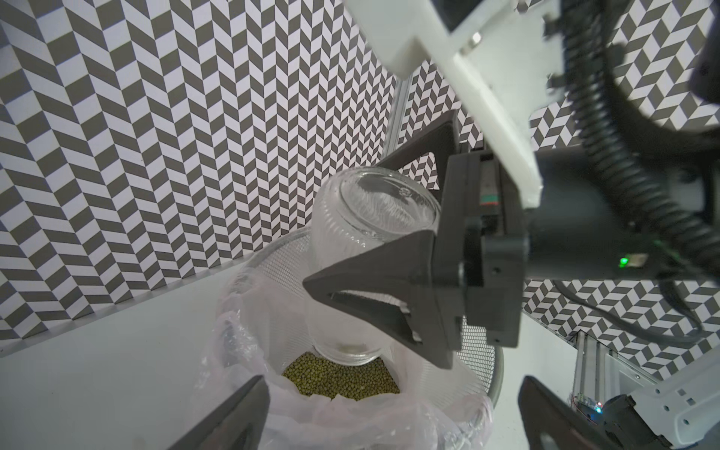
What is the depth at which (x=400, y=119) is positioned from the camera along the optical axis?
0.744 m

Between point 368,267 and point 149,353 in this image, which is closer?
point 368,267

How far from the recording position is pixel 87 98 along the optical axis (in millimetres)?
304

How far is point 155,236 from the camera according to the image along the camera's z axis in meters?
0.424

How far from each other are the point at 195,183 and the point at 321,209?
1.354 feet

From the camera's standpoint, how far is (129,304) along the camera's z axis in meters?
0.439

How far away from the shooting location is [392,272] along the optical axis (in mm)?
93

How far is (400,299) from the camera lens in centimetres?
9.8

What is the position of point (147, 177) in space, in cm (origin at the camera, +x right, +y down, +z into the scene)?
(-34.9, -8.5, 38.1)

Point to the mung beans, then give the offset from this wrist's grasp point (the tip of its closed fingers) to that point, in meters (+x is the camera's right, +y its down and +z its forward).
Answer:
(343,380), offset (-0.050, 0.139, 0.264)

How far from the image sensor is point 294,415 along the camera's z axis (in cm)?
14.3

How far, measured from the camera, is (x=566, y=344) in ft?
1.975

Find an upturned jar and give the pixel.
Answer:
(370, 218)

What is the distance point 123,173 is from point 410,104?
2.085 feet

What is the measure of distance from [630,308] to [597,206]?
69.2 cm

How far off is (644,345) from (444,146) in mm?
752

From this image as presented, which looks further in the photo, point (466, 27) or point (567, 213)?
point (567, 213)

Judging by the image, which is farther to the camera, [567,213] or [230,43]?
[230,43]

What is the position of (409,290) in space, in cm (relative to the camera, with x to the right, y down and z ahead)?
(1.2, 1.8, 9.2)
